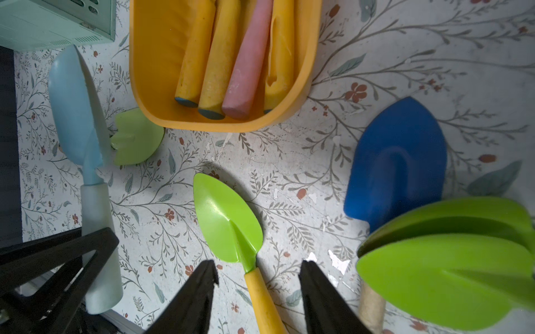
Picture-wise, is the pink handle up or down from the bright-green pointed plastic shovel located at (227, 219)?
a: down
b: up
b
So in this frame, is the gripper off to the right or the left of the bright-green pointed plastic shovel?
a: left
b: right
b
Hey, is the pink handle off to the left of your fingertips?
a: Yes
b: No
a
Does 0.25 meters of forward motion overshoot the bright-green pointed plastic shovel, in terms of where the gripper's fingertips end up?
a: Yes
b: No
a
